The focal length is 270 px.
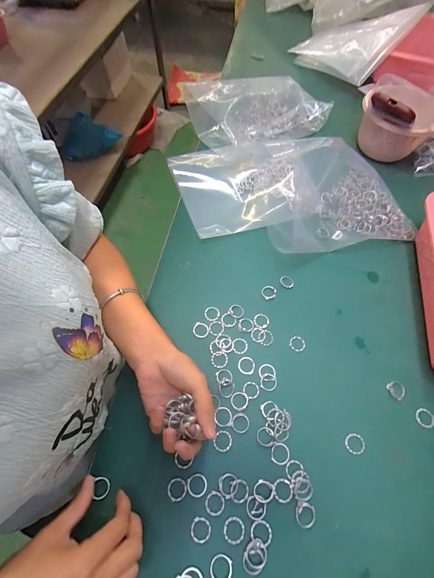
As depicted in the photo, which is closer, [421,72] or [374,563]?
[374,563]

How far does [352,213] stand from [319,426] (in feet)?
1.17

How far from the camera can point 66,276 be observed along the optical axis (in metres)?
0.22

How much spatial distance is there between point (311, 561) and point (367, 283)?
0.36 metres

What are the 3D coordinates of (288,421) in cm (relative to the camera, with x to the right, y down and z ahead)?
(8.8, 16.2, 33.1)

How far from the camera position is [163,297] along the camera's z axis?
0.41m

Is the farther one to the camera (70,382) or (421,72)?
(421,72)

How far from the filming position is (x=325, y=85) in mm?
684

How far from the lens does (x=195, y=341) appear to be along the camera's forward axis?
0.38 m

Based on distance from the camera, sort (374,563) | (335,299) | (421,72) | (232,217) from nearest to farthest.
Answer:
(374,563)
(335,299)
(232,217)
(421,72)

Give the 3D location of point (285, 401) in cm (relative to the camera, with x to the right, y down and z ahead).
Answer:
(8.9, 14.4, 34.7)

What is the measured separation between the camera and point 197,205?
494mm

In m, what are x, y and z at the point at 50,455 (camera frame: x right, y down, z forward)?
(-0.124, 0.124, 0.201)

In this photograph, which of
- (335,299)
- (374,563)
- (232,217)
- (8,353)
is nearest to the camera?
(8,353)

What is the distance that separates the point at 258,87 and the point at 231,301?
47.2 centimetres

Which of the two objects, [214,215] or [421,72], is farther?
[421,72]

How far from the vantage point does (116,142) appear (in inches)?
51.16

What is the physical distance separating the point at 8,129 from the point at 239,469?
1.302 ft

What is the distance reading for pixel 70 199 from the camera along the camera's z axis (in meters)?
0.25

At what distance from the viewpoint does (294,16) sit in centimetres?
84.0

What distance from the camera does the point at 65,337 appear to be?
8.07 inches

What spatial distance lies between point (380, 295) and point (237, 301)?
0.739 ft

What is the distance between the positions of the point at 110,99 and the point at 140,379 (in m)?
1.79
